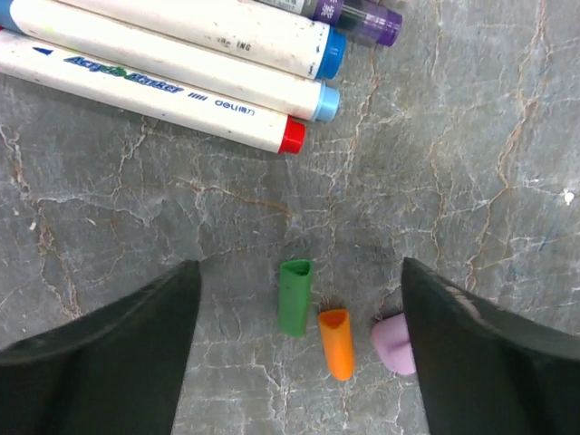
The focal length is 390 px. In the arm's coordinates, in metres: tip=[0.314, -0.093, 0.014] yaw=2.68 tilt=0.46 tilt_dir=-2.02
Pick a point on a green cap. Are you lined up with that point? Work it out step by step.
Green cap: at (294, 297)
Going straight down, the gripper lands at: (300, 264)
Error right in the image: about -0.003 m
Error up in the image: about -0.013 m
Image right, in the arm's axes = (cos(yaw), sin(yaw)) = (cos(2.68), sin(2.68)) = (-0.895, 0.445)
Image up, in the arm's axes = (-sin(yaw), cos(yaw)) = (-0.445, -0.895)
Move = error right * image right + error up * image up = -0.003 * (-0.895, 0.445) + (-0.013) * (-0.445, -0.895) = (0.008, 0.010) m
Target = tip + move = (0.314, -0.093) + (0.008, 0.010) = (0.322, -0.083) m
Distance to move = sqrt(0.008^2 + 0.010^2) = 0.013 m
Lined up (within 0.02 m)? 0.013 < 0.02, so yes
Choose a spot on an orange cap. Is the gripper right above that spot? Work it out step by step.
Orange cap: at (336, 343)
Going straight down, the gripper lands at: (300, 264)
Error right in the image: about 0.015 m
Error up in the image: about -0.034 m
Image right, in the arm's axes = (cos(yaw), sin(yaw)) = (cos(2.68), sin(2.68)) = (-0.895, 0.445)
Image up, in the arm's axes = (-sin(yaw), cos(yaw)) = (-0.445, -0.895)
Move = error right * image right + error up * image up = 0.015 * (-0.895, 0.445) + (-0.034) * (-0.445, -0.895) = (0.002, 0.037) m
Target = tip + move = (0.314, -0.093) + (0.002, 0.037) = (0.316, -0.056) m
Distance to move = sqrt(0.002^2 + 0.037^2) = 0.037 m
Lined up (within 0.02 m)? 0.037 >= 0.02, so no
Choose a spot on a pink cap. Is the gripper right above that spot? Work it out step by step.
Pink cap: at (392, 344)
Going straight down, the gripper lands at: (300, 264)
Error right in the image: about 0.037 m
Error up in the image: about -0.032 m
Image right, in the arm's axes = (cos(yaw), sin(yaw)) = (cos(2.68), sin(2.68)) = (-0.895, 0.445)
Image up, in the arm's axes = (-sin(yaw), cos(yaw)) = (-0.445, -0.895)
Move = error right * image right + error up * image up = 0.037 * (-0.895, 0.445) + (-0.032) * (-0.445, -0.895) = (-0.019, 0.045) m
Target = tip + move = (0.314, -0.093) + (-0.019, 0.045) = (0.295, -0.048) m
Distance to move = sqrt((-0.019)^2 + 0.045^2) = 0.049 m
Lined up (within 0.02 m)? 0.049 >= 0.02, so no
